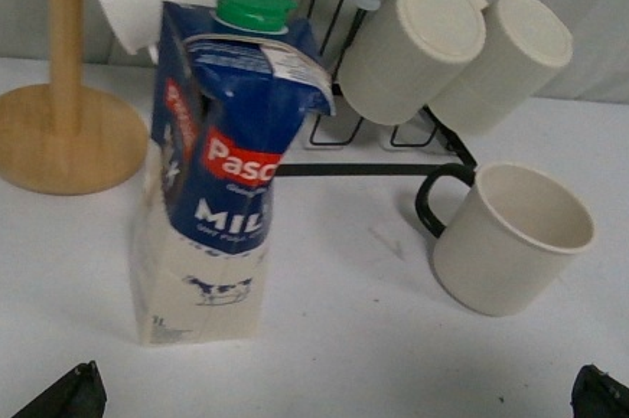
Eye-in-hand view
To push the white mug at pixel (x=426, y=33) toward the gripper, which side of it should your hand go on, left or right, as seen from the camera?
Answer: Right
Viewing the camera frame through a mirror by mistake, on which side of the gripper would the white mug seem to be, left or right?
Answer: Left
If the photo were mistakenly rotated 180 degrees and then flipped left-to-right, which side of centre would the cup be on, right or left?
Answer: Right
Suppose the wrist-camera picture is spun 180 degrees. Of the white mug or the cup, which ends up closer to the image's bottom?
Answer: The white mug
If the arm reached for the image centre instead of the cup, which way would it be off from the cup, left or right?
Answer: Left
